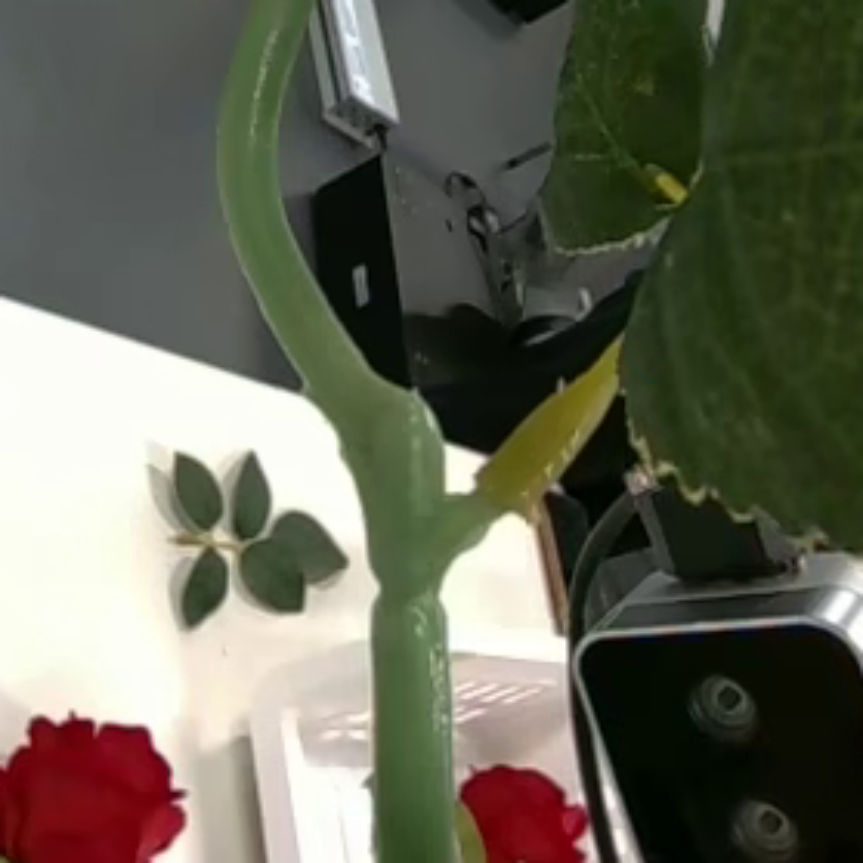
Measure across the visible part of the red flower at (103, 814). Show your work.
Actual span ≈ 6.9 cm
Edges: (14, 753), (159, 853)
Apparent span = √((159 - 14)² + (853 - 753)²) = 176 px
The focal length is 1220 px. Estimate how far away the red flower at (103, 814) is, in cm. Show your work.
Depth = focal length · actual span / apparent span = 1220 · 6.9 / 176 = 47.8 cm
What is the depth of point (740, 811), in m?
0.164
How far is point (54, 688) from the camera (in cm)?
53.5
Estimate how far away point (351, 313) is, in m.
2.279
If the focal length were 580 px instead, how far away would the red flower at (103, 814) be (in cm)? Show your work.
Depth = focal length · actual span / apparent span = 580 · 6.9 / 176 = 22.7 cm
